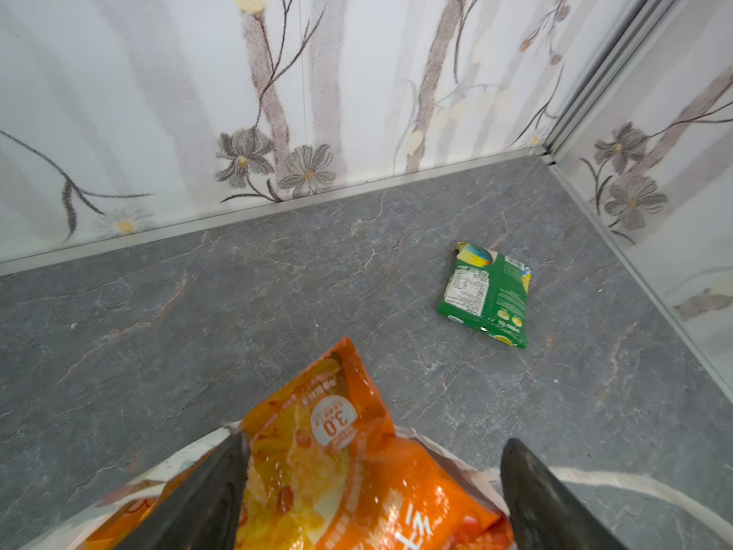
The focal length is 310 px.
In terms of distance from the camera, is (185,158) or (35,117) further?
(185,158)

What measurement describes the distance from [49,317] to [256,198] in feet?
0.996

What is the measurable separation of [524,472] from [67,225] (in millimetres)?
592

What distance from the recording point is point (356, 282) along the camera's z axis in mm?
489

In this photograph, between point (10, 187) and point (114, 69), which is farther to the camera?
point (10, 187)

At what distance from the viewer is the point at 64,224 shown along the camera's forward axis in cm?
44.1

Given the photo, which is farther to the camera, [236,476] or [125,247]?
[125,247]

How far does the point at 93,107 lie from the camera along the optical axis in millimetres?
350

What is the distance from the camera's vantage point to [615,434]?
0.441 m

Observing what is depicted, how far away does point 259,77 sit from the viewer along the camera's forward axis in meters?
0.392

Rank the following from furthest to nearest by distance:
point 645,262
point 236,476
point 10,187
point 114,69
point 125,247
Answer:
point 645,262
point 125,247
point 10,187
point 114,69
point 236,476

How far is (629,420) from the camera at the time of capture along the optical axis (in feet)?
1.486

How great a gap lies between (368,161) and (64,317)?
489 mm

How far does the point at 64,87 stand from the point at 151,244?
7.75 inches

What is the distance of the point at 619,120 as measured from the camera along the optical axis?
61.4 centimetres

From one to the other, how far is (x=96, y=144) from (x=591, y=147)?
0.882m

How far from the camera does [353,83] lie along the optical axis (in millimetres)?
448

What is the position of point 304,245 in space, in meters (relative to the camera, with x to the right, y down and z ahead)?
(-0.098, -0.045, 0.506)

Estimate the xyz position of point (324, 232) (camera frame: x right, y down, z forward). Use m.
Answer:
(-0.069, -0.066, 0.522)

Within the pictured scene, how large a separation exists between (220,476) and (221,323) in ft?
1.269

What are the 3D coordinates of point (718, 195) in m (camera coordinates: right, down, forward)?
(0.599, -0.127, 0.512)

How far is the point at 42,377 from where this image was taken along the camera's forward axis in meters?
0.376

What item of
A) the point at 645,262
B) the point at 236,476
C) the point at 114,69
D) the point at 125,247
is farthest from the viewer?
the point at 645,262
